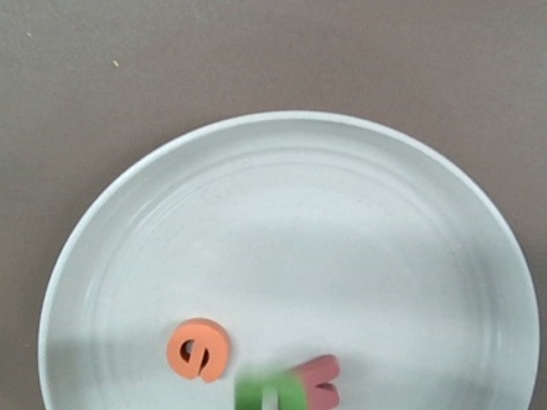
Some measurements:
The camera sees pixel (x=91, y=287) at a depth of 22.5 cm.
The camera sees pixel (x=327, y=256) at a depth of 23.6 cm.
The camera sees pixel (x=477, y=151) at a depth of 23.6 cm.
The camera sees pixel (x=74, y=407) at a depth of 22.8 cm.
